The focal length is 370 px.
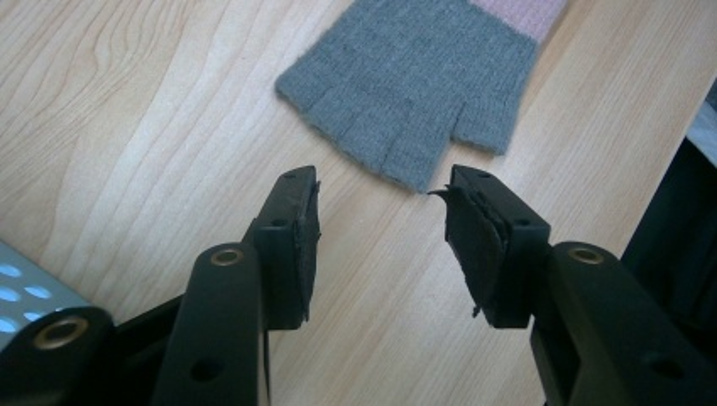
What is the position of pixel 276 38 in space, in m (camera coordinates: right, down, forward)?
(-0.042, -0.087, 0.192)

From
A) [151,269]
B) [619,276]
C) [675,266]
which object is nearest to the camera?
[619,276]

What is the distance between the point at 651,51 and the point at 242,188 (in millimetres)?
240

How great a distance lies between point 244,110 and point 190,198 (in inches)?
2.01

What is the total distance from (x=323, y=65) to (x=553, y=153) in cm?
12.9

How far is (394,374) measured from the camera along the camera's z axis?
17.0 centimetres

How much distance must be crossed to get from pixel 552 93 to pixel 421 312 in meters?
0.137

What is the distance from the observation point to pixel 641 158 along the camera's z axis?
0.197 m

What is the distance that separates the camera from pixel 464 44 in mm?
190

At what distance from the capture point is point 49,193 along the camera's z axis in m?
0.172

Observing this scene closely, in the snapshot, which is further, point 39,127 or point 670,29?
point 670,29

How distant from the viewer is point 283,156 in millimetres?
182

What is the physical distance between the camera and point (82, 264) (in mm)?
168

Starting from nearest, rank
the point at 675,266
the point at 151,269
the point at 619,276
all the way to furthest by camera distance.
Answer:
the point at 619,276 → the point at 151,269 → the point at 675,266

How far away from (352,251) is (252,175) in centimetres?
6.1

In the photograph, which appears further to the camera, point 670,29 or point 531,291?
point 670,29

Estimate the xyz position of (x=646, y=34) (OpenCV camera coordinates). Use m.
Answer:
(0.168, -0.097, 0.210)

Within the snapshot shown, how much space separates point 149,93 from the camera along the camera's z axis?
0.183m

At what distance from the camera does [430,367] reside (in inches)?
6.75

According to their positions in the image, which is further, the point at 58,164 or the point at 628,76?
the point at 628,76

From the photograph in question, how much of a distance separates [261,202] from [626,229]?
188mm

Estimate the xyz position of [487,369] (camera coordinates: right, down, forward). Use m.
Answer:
(0.062, 0.080, 0.173)

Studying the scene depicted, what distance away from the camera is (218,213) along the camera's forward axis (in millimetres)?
176
